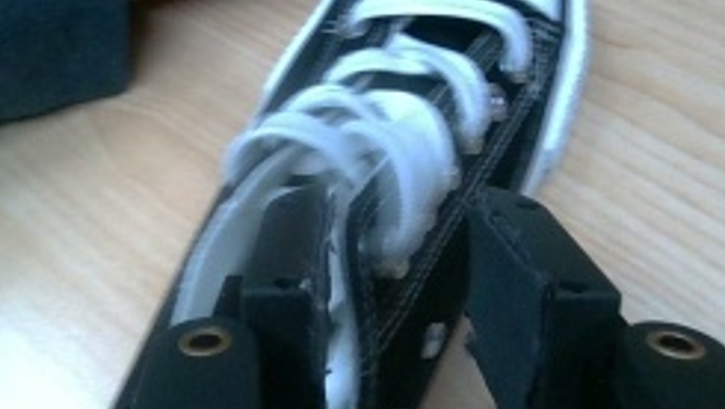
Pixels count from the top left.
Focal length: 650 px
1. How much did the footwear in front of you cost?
I can't tell its price from the photo.
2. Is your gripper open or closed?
My gripper is open, with its jaws spread apart.
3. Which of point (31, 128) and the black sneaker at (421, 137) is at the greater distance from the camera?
point (31, 128)
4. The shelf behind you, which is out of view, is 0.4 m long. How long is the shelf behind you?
0.4 m
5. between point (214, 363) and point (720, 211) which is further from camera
point (720, 211)
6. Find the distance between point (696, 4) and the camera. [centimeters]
23.9
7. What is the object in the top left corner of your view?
A dark object, only partly visible
